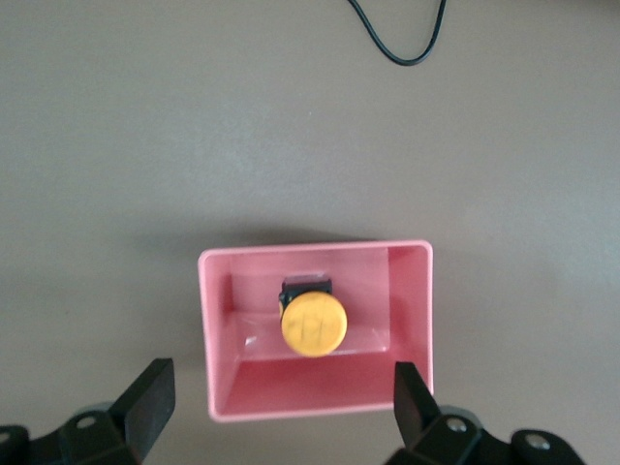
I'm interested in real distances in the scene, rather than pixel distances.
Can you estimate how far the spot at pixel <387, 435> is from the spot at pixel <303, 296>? 0.179 m
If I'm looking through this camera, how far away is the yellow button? 0.221 m
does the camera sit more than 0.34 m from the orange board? no orange board visible
